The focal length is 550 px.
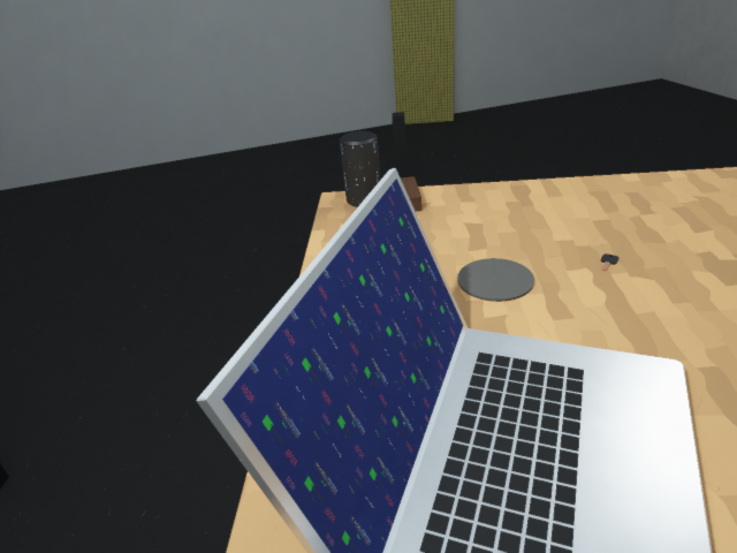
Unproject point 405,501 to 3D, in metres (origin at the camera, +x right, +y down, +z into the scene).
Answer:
(0.032, 0.191, 0.464)

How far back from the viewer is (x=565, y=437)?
50.8cm

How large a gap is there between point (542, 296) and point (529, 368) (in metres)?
0.16

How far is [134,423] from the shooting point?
1788 millimetres

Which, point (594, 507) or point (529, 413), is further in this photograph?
point (529, 413)

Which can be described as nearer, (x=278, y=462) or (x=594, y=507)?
(x=278, y=462)

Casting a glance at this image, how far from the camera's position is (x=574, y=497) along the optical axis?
45.6cm

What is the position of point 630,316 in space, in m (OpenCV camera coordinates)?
(0.320, 0.048, 0.669)

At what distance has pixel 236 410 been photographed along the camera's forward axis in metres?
0.33

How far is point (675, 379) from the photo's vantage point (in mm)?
559

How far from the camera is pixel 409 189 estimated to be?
38.25 inches

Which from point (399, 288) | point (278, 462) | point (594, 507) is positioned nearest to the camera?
point (278, 462)

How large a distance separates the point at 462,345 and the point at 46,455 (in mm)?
1614

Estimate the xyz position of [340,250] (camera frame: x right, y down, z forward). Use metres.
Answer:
(-0.023, -0.022, 0.456)

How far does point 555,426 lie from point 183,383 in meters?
1.66

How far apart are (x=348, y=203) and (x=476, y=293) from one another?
361 millimetres

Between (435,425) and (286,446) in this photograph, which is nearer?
(286,446)

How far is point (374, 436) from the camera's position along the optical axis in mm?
444

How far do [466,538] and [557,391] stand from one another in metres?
0.19

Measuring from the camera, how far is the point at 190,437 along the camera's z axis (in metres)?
1.72

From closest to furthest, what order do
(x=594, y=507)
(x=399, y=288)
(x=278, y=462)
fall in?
1. (x=278, y=462)
2. (x=594, y=507)
3. (x=399, y=288)

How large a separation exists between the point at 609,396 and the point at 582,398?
27mm

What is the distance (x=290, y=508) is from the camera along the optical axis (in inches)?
13.71
